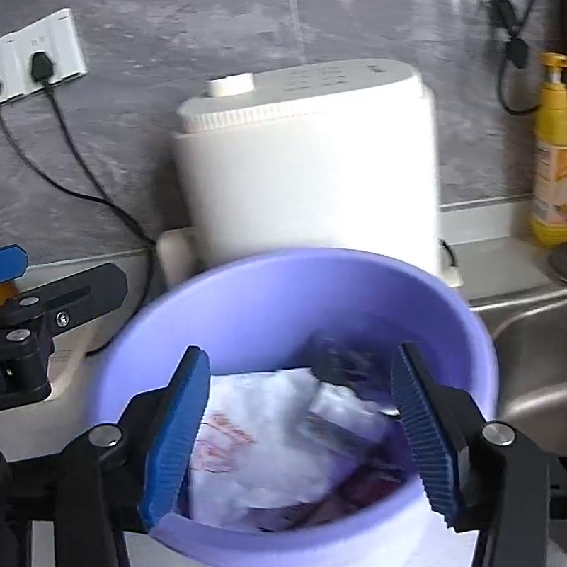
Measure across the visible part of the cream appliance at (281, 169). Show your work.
Real size ≈ 18.7 cm
Edges: (178, 172), (437, 165)
Size in pixels = sqrt((437 - 178)^2 + (172 - 165)^2) = 259 px
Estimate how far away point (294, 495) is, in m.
0.190
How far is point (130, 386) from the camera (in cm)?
21.4
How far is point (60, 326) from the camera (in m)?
0.132
